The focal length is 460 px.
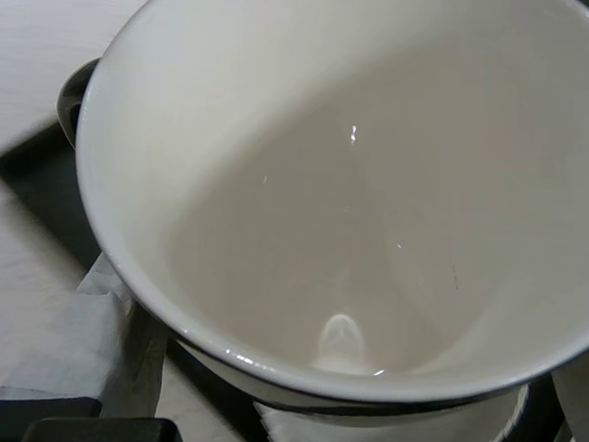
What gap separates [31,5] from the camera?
0.30 metres

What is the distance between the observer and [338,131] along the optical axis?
0.435ft

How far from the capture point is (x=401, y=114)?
125 millimetres

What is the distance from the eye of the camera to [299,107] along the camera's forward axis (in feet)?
0.41

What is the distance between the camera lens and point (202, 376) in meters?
0.18

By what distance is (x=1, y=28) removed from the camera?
0.29m

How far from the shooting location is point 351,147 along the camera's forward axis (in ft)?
0.44

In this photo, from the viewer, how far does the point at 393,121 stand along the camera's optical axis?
0.418 ft

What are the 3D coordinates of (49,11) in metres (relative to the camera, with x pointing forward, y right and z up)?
(0.297, -0.159, 0.136)

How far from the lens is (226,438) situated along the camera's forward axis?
0.555ft

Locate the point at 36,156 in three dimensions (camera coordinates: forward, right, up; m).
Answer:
(0.232, -0.131, 0.033)
